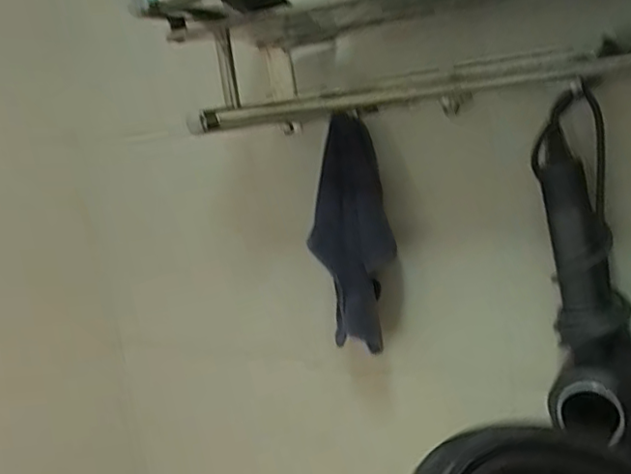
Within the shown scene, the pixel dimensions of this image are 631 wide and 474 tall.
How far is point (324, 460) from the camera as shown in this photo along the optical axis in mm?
808

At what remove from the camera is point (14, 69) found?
65.0 cm

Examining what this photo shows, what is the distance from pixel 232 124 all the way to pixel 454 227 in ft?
0.83

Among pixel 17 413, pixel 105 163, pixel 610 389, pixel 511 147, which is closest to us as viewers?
pixel 610 389

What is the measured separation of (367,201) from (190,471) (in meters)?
0.42

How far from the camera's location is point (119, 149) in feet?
2.61

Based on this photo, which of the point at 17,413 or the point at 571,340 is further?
the point at 17,413

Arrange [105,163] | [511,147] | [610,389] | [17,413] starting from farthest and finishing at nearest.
[105,163], [17,413], [511,147], [610,389]

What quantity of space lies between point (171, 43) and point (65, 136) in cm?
33.6

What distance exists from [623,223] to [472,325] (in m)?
0.21

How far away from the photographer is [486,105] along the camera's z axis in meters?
0.60

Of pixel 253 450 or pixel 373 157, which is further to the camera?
pixel 253 450

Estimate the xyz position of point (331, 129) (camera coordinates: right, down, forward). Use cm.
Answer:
(1.6, -10.7, 62.6)

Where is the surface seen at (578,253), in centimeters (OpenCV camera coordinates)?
(23.4, 1.5, 55.0)

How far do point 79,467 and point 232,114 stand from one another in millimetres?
476

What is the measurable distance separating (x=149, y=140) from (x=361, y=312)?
0.34 meters

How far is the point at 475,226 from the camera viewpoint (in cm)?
65.7

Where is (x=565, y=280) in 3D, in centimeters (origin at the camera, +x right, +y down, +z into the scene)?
(21.9, 3.8, 54.2)

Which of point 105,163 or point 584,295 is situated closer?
point 584,295

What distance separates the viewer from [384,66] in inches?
27.30

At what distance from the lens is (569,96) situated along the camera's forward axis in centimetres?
52.7

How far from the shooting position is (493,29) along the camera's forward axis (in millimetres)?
611

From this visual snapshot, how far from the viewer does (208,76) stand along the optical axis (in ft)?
2.08
